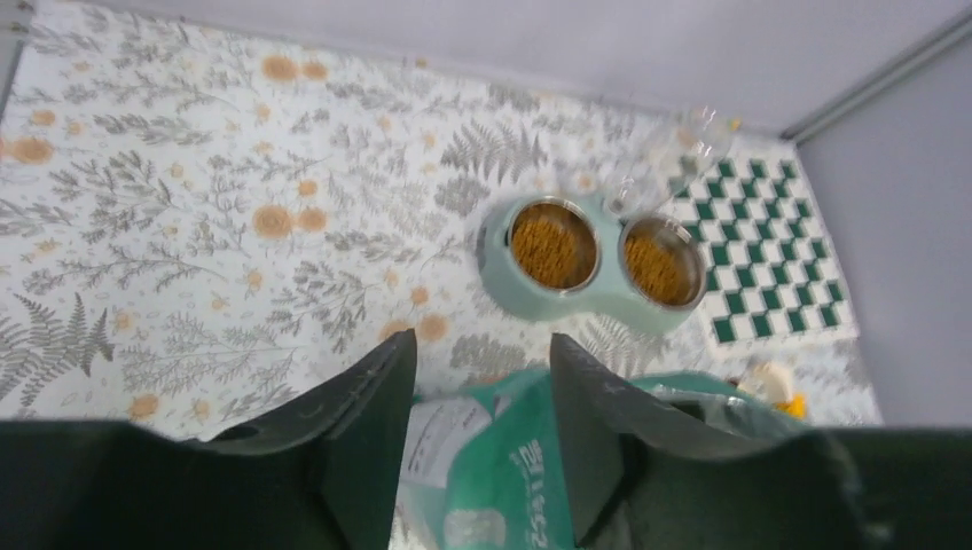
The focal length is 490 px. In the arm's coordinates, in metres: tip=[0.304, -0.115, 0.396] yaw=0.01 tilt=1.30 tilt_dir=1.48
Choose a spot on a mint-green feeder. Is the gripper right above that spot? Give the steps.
Mint-green feeder: at (522, 292)
Spot straight below the gripper: (352, 446)
Error right in the image ≈ 0.163 m
Error up in the image ≈ 0.166 m
Image right, in the arm's axes = (cos(yaw), sin(yaw)) = (cos(0.01), sin(0.01)) = (1.000, 0.010)
Image up, in the arm's axes = (-sin(yaw), cos(yaw)) = (-0.010, 1.000)
Move = error right · image right + error up · image up = 0.163 · (1.000, 0.010) + 0.166 · (-0.010, 1.000) = (0.161, 0.168) m
Target = tip + move = (0.304, -0.115) + (0.161, 0.168) = (0.465, 0.053) m
Distance to move = √(0.161² + 0.168²) = 0.233 m
Lined up (within 0.02 m)? 0.233 ≥ 0.02, so no
